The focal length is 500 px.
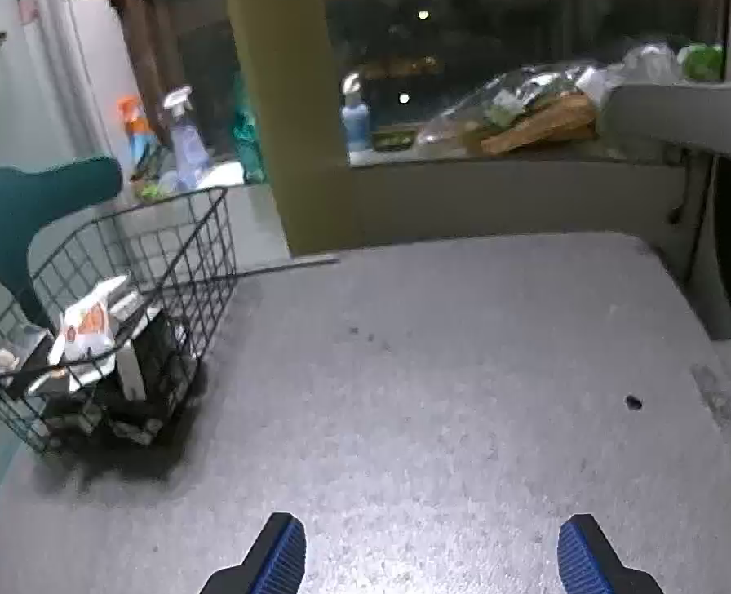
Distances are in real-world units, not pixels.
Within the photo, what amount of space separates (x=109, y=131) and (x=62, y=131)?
0.398 ft

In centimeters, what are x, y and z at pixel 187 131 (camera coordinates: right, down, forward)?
(-43.0, -40.7, 111.2)

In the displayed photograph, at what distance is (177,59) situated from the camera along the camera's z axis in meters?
1.087

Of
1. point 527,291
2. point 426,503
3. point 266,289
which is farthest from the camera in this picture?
point 266,289

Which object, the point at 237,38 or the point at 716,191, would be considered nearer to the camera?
the point at 237,38

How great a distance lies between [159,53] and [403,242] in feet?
2.586

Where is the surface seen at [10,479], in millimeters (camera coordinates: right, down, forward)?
(-346, 149, 367)

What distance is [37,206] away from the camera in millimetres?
510

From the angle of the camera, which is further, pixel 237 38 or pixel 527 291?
pixel 237 38

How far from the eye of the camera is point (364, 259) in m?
0.531

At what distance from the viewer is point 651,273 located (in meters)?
0.430

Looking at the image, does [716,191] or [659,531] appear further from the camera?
[716,191]

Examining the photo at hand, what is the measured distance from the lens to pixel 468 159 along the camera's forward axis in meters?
0.957

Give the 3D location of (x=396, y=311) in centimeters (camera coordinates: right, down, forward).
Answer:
(2.7, 1.3, 44.7)

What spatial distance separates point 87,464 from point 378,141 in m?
0.921

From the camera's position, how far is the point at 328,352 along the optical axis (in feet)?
1.376

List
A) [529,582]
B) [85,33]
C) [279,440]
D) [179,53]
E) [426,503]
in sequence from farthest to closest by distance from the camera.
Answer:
[179,53] → [85,33] → [279,440] → [426,503] → [529,582]

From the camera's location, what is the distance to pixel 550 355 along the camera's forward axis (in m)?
0.365

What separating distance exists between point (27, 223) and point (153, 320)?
1.075 ft

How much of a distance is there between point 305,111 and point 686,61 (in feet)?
2.361

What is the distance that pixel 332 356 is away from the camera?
0.414 m

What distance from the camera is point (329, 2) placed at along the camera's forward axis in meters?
0.977

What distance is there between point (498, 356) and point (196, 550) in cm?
26.2
